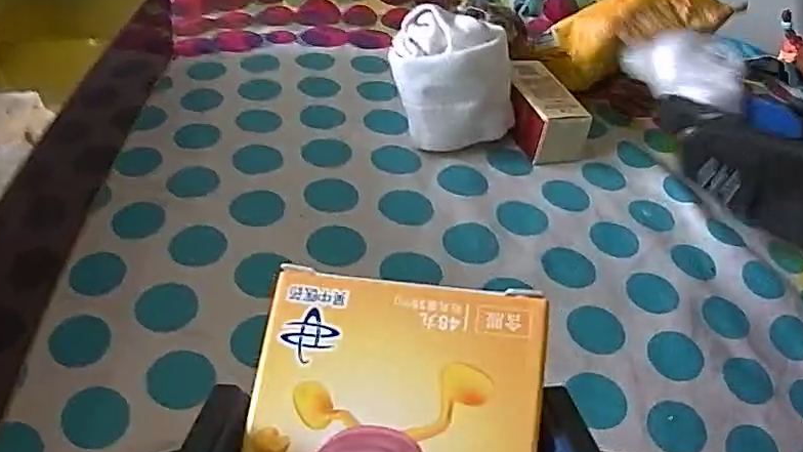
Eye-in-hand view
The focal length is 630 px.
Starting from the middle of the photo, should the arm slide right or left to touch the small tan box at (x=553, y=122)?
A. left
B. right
B
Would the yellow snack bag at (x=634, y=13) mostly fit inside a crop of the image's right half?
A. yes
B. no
A
